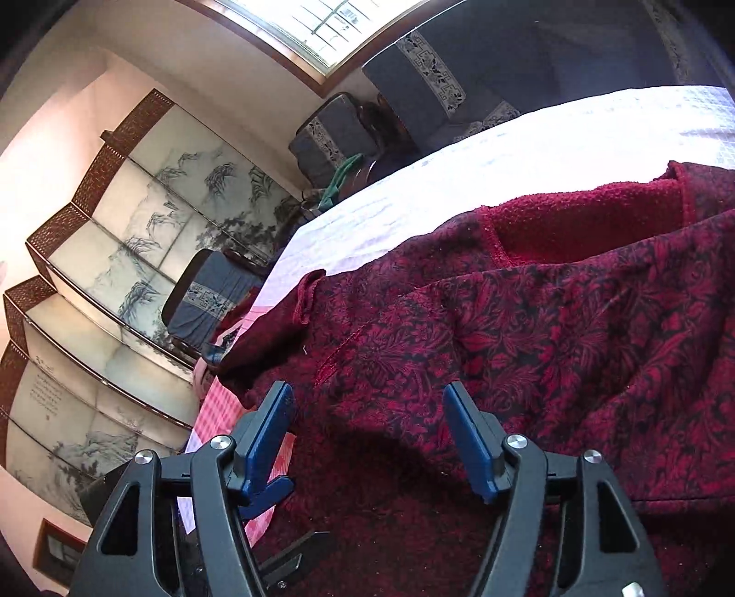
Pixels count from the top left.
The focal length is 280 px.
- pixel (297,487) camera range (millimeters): 174
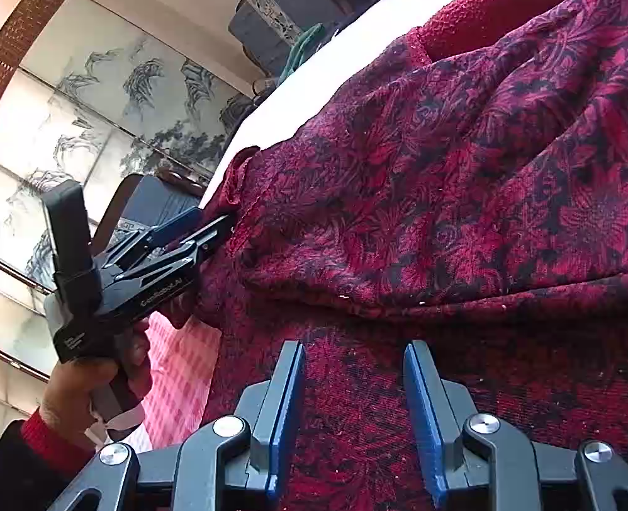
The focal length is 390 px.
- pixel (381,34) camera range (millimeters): 319
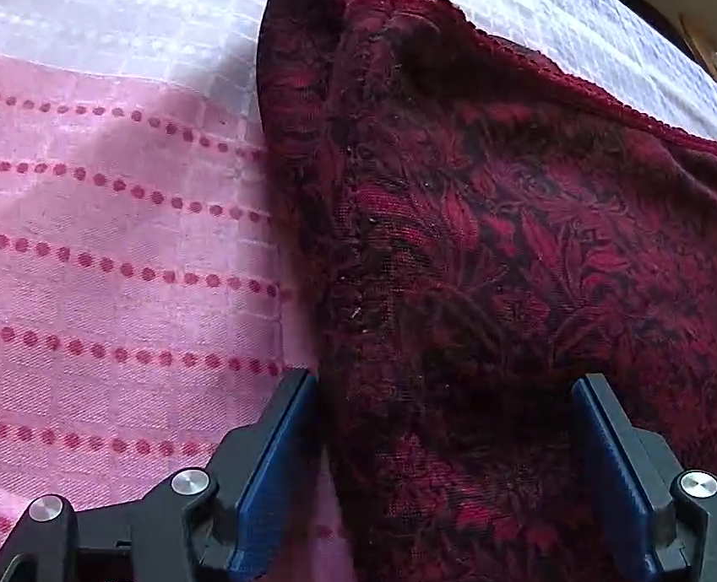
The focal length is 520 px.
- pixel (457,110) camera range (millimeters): 133
